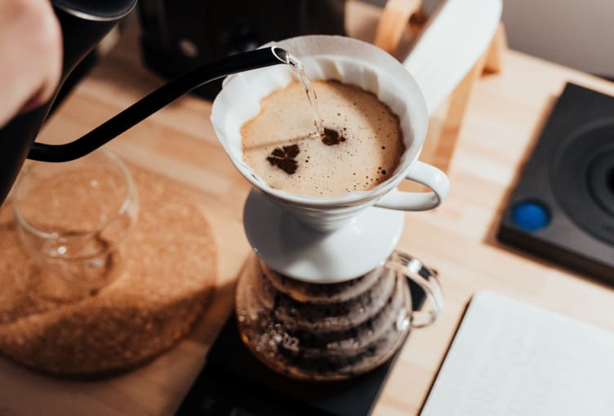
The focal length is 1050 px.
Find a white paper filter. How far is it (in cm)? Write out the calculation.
Position in the image: (323, 66)
Endpoints: (214, 105), (420, 90)
Size in pixels = √((420 - 214)² + (105 - 90)²) = 207 px
Physical size ≈ 11.3 cm
Distance = focal length · physical size / size in pixels = 1050 · 11.3 / 207 = 57.3 cm
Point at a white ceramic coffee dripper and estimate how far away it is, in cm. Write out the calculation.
Position in the image: (349, 214)
Endpoints: (329, 36), (331, 281)
Size in pixels = √((331 - 329)² + (281 - 36)²) = 245 px
Physical size ≈ 13.6 cm
Distance = focal length · physical size / size in pixels = 1050 · 13.6 / 245 = 58.3 cm
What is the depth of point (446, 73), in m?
0.658
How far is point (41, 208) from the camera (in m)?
0.784
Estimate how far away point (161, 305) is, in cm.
75.1
